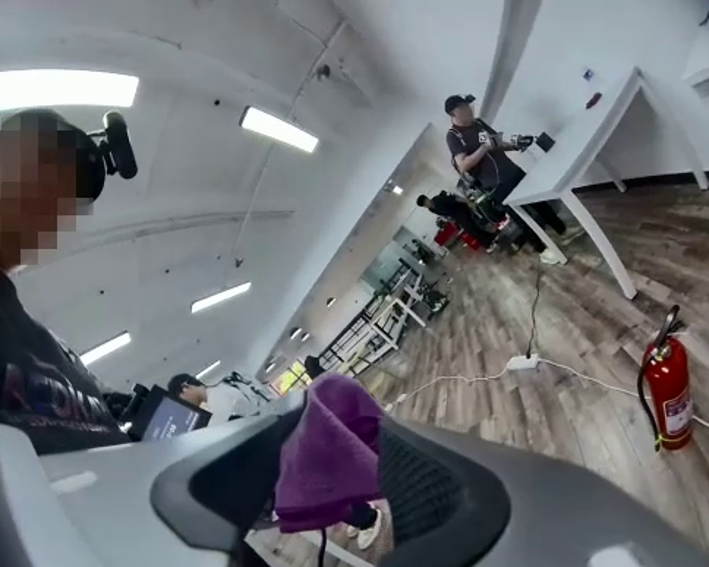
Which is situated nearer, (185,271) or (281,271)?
(185,271)

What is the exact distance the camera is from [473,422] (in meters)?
1.125

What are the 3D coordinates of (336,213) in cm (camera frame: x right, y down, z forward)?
(-30.8, -124.7, 388.1)

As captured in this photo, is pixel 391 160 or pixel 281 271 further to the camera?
pixel 281 271

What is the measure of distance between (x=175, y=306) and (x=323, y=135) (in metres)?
3.827

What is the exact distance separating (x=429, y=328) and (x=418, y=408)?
1723mm

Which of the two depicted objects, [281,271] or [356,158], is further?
[281,271]

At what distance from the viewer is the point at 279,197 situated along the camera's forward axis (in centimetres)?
354.4

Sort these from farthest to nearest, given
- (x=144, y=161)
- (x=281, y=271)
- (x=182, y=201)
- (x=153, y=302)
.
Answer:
(x=281, y=271) → (x=153, y=302) → (x=182, y=201) → (x=144, y=161)

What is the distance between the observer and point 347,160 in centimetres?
351.1

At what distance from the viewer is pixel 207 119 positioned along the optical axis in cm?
169.7

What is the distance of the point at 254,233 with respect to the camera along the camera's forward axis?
369.7 centimetres

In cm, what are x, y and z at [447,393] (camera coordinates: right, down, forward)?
(77.0, 86.4, 161.5)

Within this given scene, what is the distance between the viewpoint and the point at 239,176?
2.620 metres

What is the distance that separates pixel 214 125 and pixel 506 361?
331.1cm

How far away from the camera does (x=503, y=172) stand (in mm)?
1564

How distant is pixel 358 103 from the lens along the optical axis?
2997mm

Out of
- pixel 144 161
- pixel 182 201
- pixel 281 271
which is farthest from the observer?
pixel 281 271

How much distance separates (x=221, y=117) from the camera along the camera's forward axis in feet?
5.938

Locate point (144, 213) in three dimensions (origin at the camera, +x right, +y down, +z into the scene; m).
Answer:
(-2.207, -0.833, 1.757)

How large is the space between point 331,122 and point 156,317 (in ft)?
13.985

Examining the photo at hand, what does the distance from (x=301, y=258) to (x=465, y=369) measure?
140.53 inches

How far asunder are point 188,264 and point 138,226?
1.274 m
